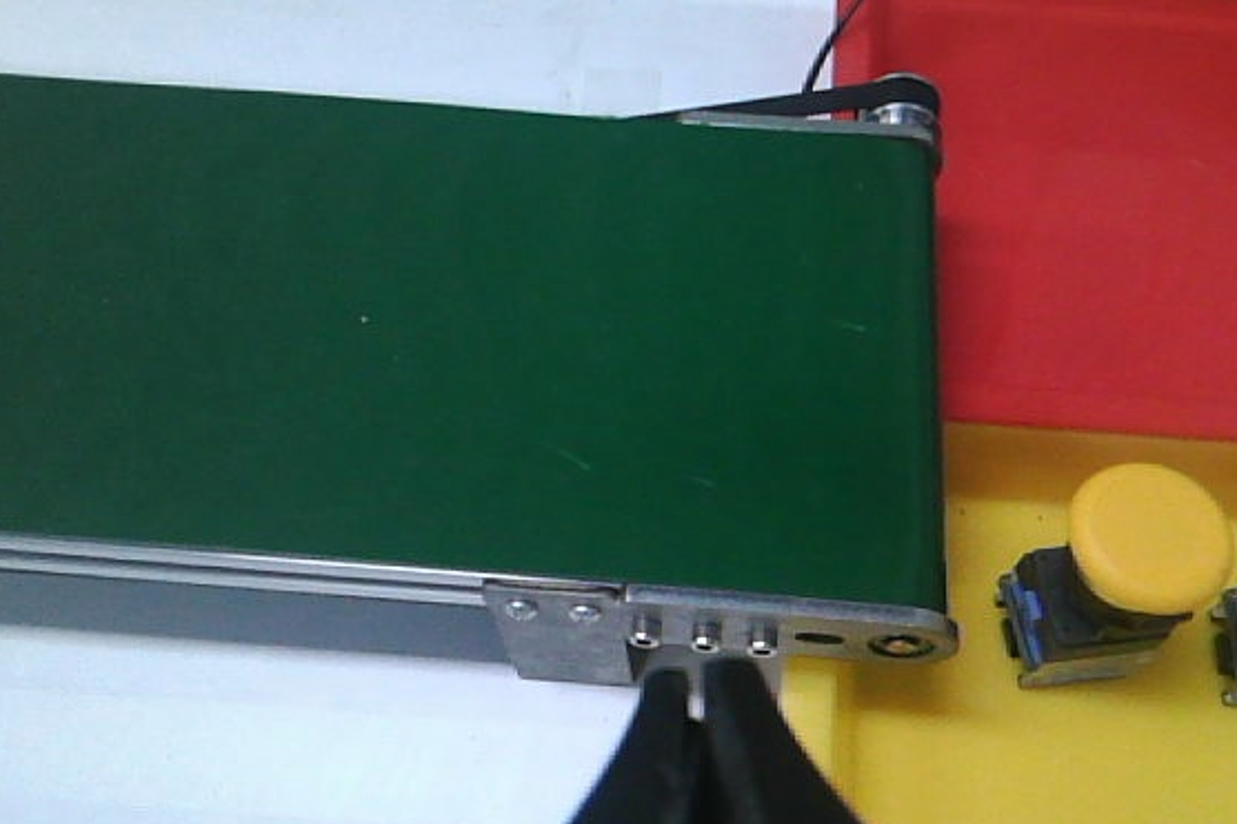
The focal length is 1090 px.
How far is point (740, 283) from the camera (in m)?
0.30
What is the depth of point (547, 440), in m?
0.28
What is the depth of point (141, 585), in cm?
28.1
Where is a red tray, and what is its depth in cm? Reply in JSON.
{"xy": [1175, 207], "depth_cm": 40.5}
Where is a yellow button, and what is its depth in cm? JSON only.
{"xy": [1151, 536], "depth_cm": 25.8}
